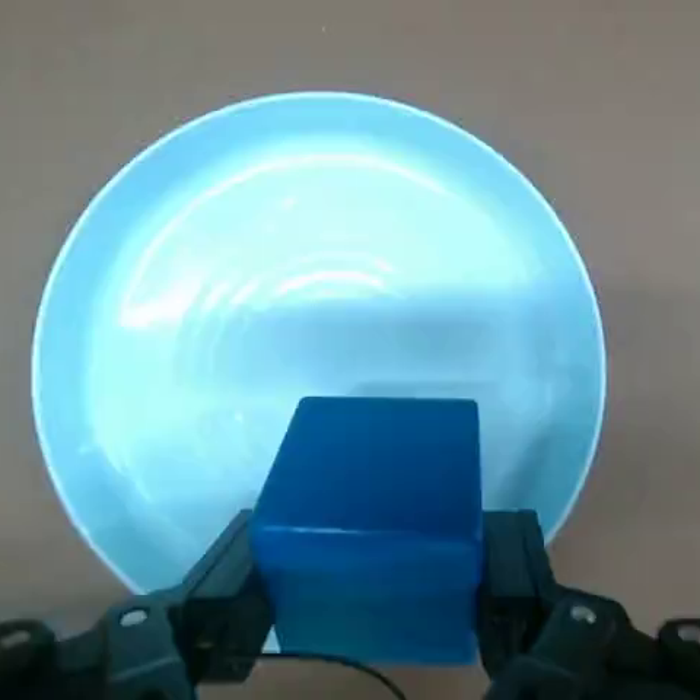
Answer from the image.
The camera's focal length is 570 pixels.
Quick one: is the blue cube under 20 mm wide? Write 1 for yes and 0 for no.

0

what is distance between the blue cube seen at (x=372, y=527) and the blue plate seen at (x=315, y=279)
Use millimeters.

~111 mm

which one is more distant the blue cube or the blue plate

The blue plate

